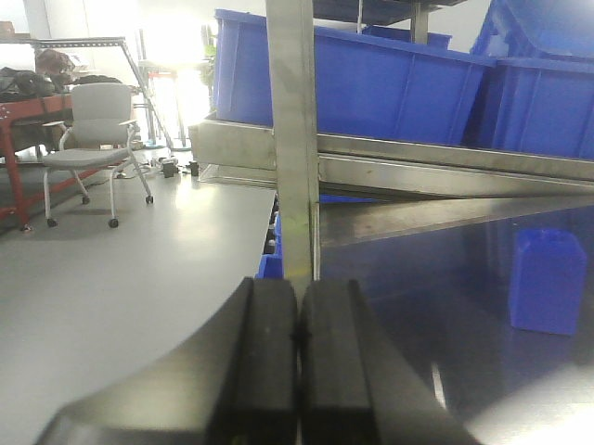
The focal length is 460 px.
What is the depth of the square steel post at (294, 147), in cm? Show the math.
Actual size ≈ 6.2 cm
Opposite edges: (274, 148), (316, 146)
Apparent size = √((316 − 274)² + (148 − 146)²) = 42 px
Depth = focal length × actual size ÷ apparent size = 460 × 6.2 ÷ 42 = 67.9 cm
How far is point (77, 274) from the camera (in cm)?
214.3
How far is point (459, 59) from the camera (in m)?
0.77
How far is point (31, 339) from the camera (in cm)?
165.1
